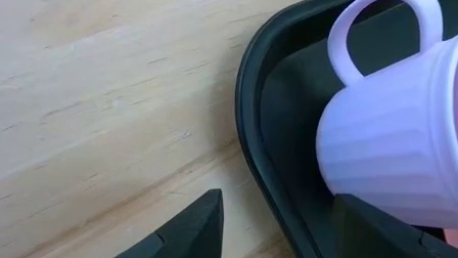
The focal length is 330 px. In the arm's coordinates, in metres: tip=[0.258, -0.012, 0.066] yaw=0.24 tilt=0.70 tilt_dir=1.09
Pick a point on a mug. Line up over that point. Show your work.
Mug: at (428, 134)
Going straight down, the gripper lands at: (206, 202)
Gap right in the picture ≈ 0.050 m
Gap up in the picture ≈ 0.025 m
Picture right, in the arm's axes = (cos(yaw), sin(yaw)) = (cos(0.24), sin(0.24)) = (0.971, 0.238)
Picture up, in the arm's axes = (-sin(yaw), cos(yaw)) = (-0.238, 0.971)
Move = gap right · picture right + gap up · picture up = 0.050 · (0.971, 0.238) + 0.025 · (-0.238, 0.971) = (0.043, 0.036) m
New position = tip + move = (0.258, -0.012) + (0.043, 0.036) = (0.301, 0.024) m
Length of the move = √(0.043² + 0.036²) = 0.056 m
Lined up before moving (within 0.02 m)? 0.056 ≥ 0.02, so no
